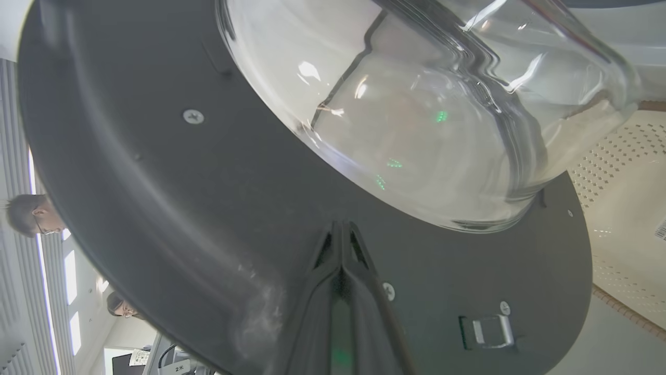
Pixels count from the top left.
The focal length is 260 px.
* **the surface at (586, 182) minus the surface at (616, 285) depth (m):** 0.086
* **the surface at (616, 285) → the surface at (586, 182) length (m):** 0.201
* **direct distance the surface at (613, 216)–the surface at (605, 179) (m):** 0.073
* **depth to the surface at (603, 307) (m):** 0.407
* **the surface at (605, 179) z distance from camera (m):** 0.452
